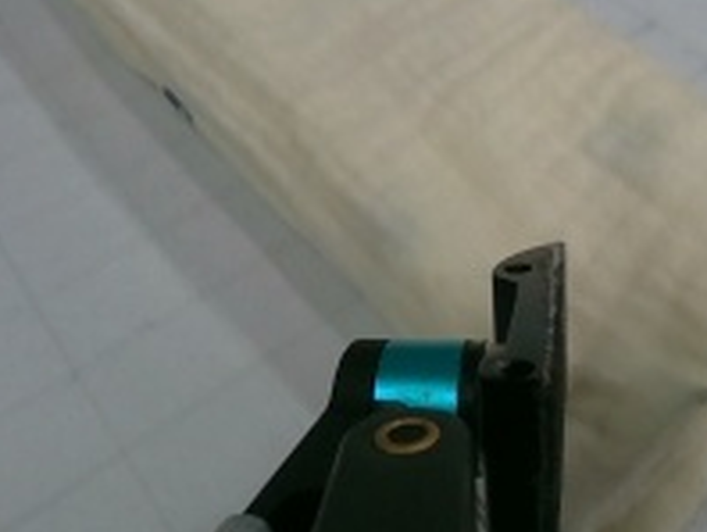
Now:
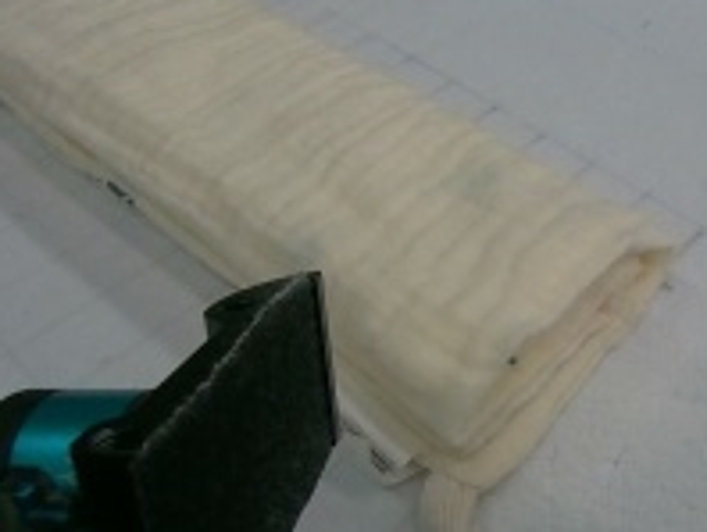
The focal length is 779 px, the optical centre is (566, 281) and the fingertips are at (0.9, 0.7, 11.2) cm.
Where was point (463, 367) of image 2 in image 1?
[617, 407]
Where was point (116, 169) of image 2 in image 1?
[171, 75]
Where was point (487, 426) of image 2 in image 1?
[642, 485]
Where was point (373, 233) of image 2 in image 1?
[486, 217]
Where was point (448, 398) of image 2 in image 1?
[595, 449]
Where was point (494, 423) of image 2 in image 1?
[651, 480]
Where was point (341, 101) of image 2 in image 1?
[456, 7]
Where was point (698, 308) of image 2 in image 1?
out of view
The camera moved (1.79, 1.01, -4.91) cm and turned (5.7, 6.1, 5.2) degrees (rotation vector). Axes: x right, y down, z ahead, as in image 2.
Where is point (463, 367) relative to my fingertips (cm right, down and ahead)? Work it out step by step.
In image 1: (617, 407)
Lens distortion: small
Corrected for the turn = (617, 407) rotated by (-5.7, -6.1, -5.2) degrees = (549, 486)
Disparity in y = 486 − 367 = 119 px
Pixels from centre = 486 − 281 = 205 px
Depth = (focal length × move down − pixels from centre × move ahead) ÷ disparity = (779 × 1.01 − 205 × (-4.91)) ÷ 119 = (786.79 − (-1006.55)) ÷ 119 = 1793.34 ÷ 119 = 15.1 cm
Right of the camera = (x − centre x) × depth ÷ focal length = (463 − 566) × 15.1 ÷ 779 = -2.0 cm
Down from the camera = (y − centre y) × depth ÷ focal length = (367 − 281) × 15.1 ÷ 779 = 1.7 cm
From the fingertips = (right, down, depth) − fingertips = (-2.0, 1.7, 15.1) − (0.9, 0.7, 11.2) = (-2.9, 1.0, 3.9) cm
Would closing now pinch that exact spot? no
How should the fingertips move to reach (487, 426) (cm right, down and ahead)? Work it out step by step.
In image 1: (642, 485)
Lens distortion: small
Corrected for the turn = (642, 485) rotated by (-5.7, -6.1, -5.2) degrees = (582, 565)
Disparity in y = 565 − 426 = 139 px
Pixels from centre = 565 − 281 = 284 px
Depth = (focal length × move down − pixels from centre × move ahead) ÷ disparity = (779 × 1.01 − 284 × (-4.91)) ÷ 139 = (786.79 − (-1394.44)) ÷ 139 = 2181.23 ÷ 139 = 15.7 cm
Right of the camera = (x − centre x) × depth ÷ focal length = (487 − 566) × 15.7 ÷ 779 = -1.6 cm
Down from the camera = (y − centre y) × depth ÷ focal length = (426 − 281) × 15.7 ÷ 779 = 2.9 cm
From the fingertips = (right, down, depth) − fingertips = (-1.6, 2.9, 15.7) − (0.9, 0.7, 11.2) = (-2.5, 2.2, 4.5) cm
Would closing now pinch that exact spot? no
